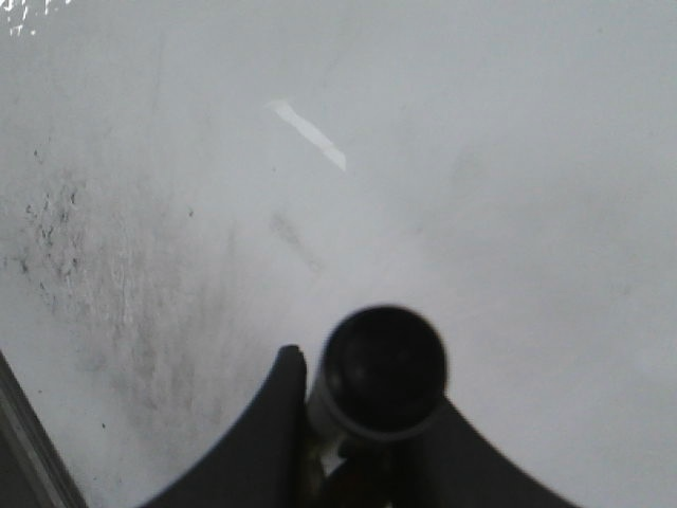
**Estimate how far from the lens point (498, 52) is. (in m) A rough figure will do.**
0.17

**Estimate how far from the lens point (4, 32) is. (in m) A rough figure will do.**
0.28

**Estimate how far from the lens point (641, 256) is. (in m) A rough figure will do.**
0.15

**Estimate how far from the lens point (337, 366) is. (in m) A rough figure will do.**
0.07

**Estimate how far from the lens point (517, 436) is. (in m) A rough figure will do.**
0.16

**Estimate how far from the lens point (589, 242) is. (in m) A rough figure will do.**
0.15

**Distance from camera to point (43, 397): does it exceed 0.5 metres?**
No

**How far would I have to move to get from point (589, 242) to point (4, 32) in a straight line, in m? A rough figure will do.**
0.31

